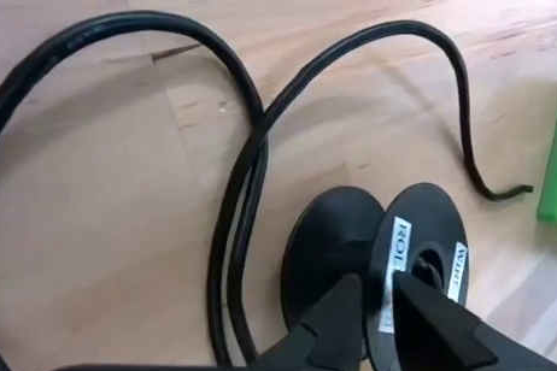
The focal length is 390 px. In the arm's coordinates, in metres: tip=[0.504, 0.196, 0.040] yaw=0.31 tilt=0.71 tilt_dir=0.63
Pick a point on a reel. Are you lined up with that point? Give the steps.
Reel: pixel (411, 260)
Where the gripper would land, going straight down: (289, 259)
Error right in the picture ≈ 0.017 m
Error up in the picture ≈ 0.005 m
Picture right, in the arm's axes = (cos(yaw), sin(yaw)) = (cos(0.31), sin(0.31)) = (0.952, 0.305)
Picture up, in the arm's axes = (-sin(yaw), cos(yaw)) = (-0.305, 0.952)
Move = error right * picture right + error up * picture up = 0.017 * (0.952, 0.305) + 0.005 * (-0.305, 0.952) = (0.015, 0.010) m
Target = tip + move = (0.504, 0.196) + (0.015, 0.010) = (0.519, 0.206) m
Distance to move = sqrt(0.015^2 + 0.010^2) = 0.018 m
Lined up (within 0.02 m)? 0.018 < 0.02, so yes
